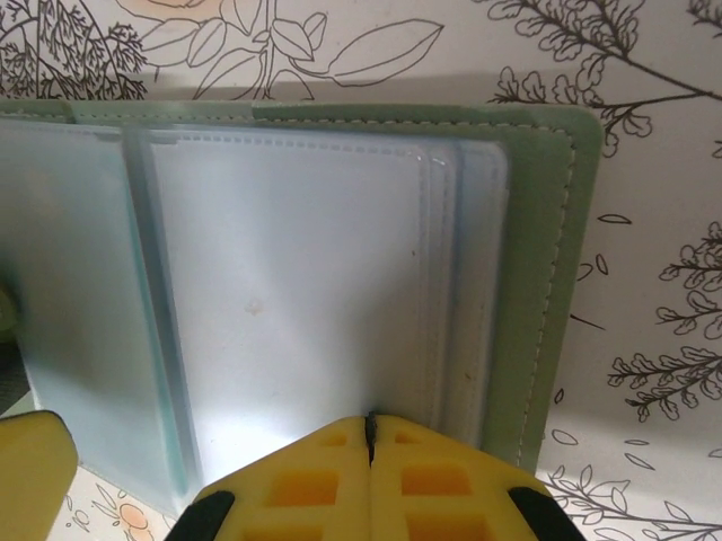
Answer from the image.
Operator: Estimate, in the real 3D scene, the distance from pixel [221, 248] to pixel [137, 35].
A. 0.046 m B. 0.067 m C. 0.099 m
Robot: A.
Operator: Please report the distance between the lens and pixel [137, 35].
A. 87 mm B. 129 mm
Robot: A.
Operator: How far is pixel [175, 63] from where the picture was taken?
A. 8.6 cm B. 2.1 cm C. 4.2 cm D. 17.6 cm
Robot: A.
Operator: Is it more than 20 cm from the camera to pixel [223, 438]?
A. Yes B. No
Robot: B.
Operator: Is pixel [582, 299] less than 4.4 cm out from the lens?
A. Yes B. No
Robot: B.
